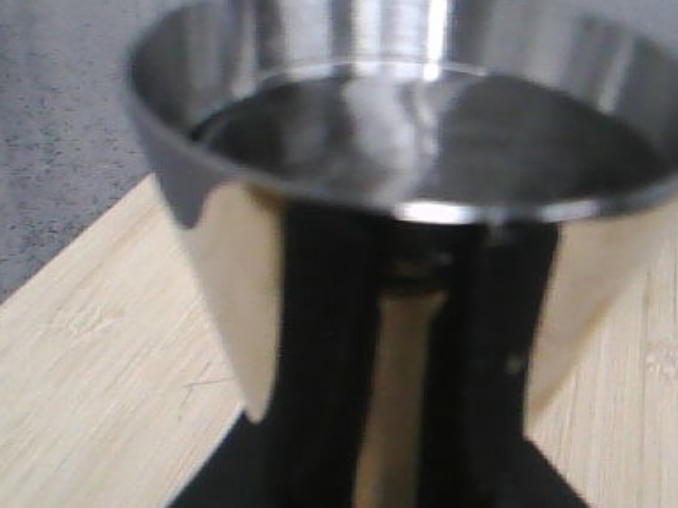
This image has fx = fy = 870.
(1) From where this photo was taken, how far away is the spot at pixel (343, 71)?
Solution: It's 4.4 inches away.
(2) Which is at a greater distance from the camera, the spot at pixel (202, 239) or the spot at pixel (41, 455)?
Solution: The farther one is the spot at pixel (41, 455).
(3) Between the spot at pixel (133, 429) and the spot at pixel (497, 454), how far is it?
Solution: About 6.0 inches apart.
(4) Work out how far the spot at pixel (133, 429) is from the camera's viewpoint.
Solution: 8.4 inches.
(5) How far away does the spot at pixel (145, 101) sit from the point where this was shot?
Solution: That's 3.3 inches.
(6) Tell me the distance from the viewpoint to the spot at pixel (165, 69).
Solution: Somewhere near 3.6 inches.
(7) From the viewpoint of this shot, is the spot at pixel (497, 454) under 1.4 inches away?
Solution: nope
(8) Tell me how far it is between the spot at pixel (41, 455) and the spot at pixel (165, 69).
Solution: approx 5.5 inches
